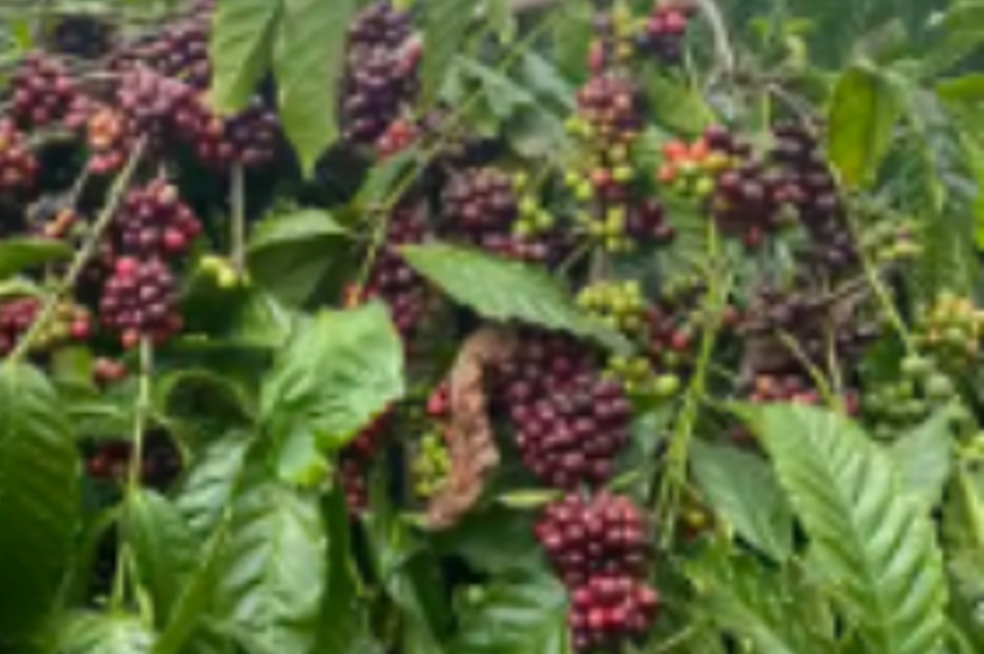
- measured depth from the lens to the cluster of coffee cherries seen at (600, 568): 4 feet
